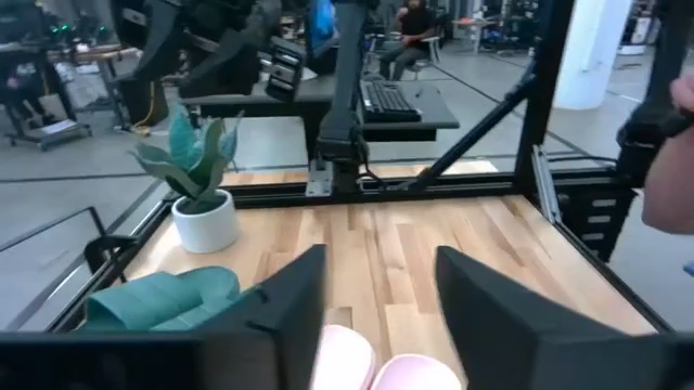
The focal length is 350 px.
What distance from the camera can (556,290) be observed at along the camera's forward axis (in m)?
0.496

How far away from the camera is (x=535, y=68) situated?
24.22 inches

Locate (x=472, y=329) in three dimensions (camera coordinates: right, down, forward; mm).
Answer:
(28, 30, 81)

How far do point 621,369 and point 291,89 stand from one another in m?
0.340

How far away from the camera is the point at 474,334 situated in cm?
8.0

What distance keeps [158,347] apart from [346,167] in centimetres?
66.2

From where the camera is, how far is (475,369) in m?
0.080

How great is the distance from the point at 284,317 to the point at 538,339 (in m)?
0.043

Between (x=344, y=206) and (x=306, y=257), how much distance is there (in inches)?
25.09

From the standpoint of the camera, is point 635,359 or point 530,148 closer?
point 635,359

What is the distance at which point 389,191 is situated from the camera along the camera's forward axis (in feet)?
2.401

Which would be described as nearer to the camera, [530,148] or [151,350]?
[151,350]

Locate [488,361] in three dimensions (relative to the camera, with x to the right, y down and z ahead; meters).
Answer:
(0.029, 0.035, 0.074)

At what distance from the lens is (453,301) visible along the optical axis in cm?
9.1

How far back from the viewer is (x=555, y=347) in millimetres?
54

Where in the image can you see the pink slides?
(369,367)

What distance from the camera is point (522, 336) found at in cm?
6.2
